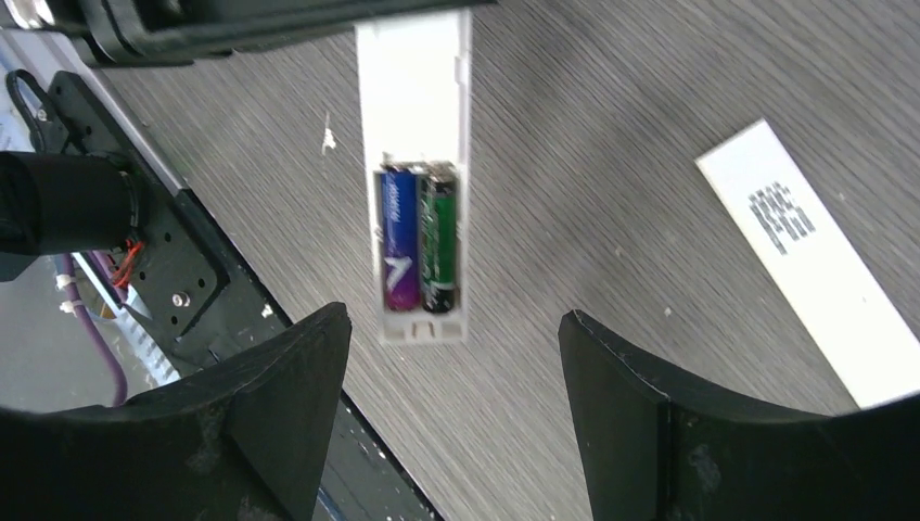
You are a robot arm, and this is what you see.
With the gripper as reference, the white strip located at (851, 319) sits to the right.
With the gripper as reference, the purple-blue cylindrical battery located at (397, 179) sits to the left.
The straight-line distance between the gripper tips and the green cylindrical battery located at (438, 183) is 42 millimeters.
